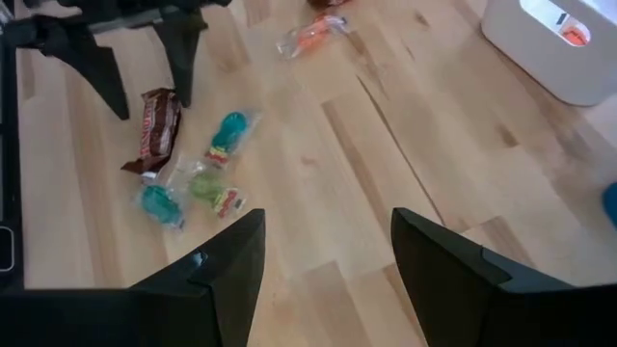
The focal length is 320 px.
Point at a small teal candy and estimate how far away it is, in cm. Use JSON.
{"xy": [234, 124], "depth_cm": 29.5}
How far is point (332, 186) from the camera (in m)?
0.270
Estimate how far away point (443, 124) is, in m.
0.272
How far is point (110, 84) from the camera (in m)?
0.287
